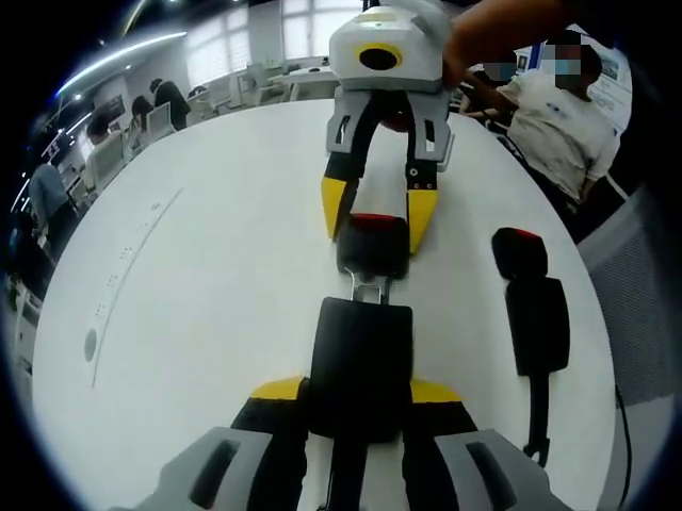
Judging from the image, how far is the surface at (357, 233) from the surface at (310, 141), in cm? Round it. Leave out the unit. 24
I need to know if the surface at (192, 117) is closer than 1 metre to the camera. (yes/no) No
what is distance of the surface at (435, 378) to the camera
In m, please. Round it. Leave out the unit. 0.12
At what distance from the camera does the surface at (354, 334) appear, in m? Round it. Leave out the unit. 0.10
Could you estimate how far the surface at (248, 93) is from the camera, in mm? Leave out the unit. 2479
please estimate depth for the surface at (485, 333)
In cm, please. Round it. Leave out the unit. 14
